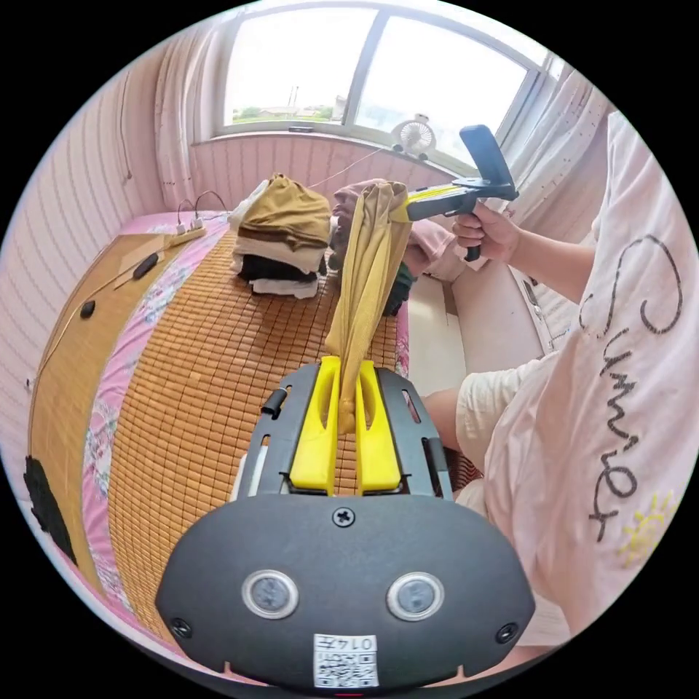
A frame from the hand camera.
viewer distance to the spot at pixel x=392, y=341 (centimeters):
68.1
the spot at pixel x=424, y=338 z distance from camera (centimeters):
133.8
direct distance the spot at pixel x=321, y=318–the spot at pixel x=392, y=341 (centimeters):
25.0
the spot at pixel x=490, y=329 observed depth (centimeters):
113.0
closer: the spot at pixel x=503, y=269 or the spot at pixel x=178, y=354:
spot at pixel x=178, y=354
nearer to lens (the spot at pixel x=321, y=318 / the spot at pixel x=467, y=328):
spot at pixel x=321, y=318
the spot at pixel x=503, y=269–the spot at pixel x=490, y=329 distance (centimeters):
41.7
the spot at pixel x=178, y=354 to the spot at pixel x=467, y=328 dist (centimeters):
169.1
